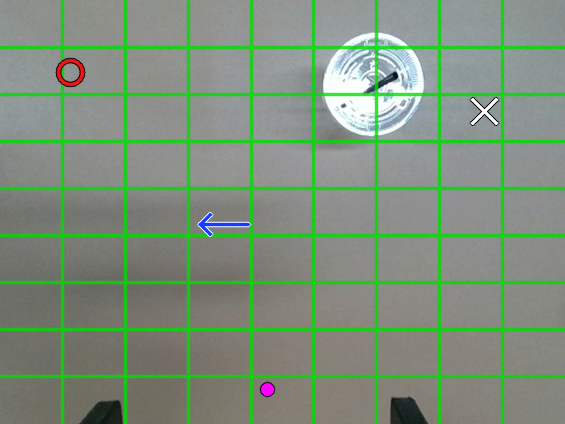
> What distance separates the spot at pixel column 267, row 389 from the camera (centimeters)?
~67 centimeters
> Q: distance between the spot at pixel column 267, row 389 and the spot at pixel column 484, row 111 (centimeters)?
~49 centimeters
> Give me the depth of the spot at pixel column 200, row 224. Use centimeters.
~63 centimeters
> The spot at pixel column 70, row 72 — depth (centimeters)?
~60 centimeters
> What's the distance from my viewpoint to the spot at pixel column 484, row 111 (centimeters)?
~59 centimeters
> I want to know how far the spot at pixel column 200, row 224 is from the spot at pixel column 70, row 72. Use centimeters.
~26 centimeters
